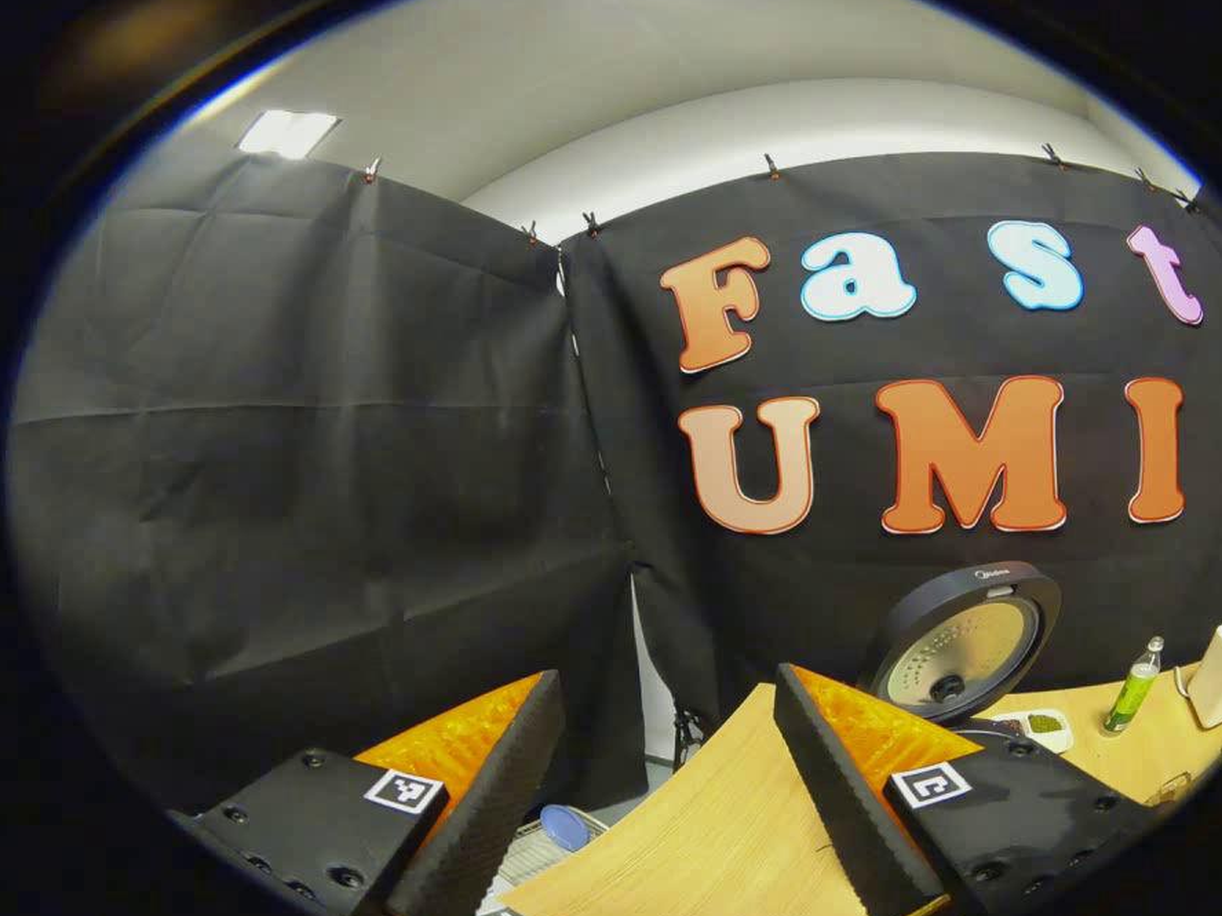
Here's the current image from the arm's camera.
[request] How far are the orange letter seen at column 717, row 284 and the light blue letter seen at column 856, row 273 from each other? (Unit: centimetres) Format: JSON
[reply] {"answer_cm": 32.3}
